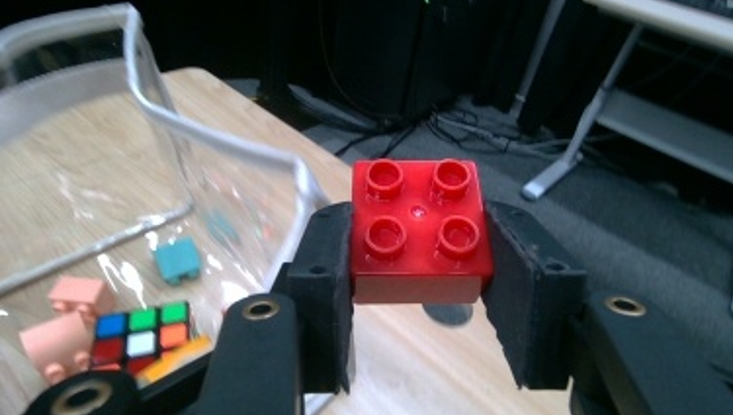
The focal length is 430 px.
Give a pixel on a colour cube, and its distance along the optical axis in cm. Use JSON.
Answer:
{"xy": [143, 331], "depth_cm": 27.7}

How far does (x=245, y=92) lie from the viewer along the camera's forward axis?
1.733 meters

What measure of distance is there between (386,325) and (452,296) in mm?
289

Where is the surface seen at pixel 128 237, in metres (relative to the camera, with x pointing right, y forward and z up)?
(-0.222, 0.405, -0.028)

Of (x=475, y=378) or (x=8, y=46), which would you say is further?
(x=475, y=378)

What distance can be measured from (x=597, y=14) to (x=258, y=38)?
1311mm

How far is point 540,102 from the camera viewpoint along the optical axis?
189.0cm

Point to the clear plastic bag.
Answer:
(155, 96)

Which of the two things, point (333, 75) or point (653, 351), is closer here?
point (653, 351)

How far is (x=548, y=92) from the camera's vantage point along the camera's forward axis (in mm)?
1851

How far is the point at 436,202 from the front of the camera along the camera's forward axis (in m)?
0.106

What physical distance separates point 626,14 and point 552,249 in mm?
1344

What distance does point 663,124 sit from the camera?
1.535m

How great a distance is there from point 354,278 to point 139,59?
23.8cm

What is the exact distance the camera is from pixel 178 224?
1.400 feet

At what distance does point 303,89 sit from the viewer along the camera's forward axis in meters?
1.809

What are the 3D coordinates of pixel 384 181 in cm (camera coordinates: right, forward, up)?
(0.5, 11.3, 0.7)

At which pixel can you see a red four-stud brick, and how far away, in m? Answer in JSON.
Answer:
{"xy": [419, 233], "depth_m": 0.098}

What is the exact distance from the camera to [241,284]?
38.4cm

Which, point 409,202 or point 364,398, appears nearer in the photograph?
point 409,202
